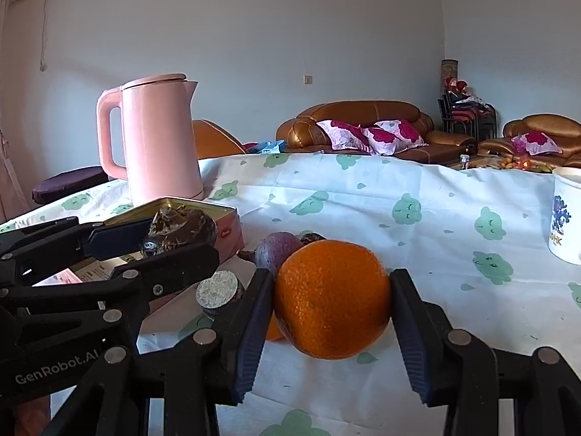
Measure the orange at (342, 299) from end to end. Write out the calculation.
Real size ≈ 4.2 cm
Opposite edges: (274, 299), (390, 299)
Apparent size = 390 - 274 = 116 px
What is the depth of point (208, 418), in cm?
5.0
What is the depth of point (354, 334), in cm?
9.8
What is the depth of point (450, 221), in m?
0.407
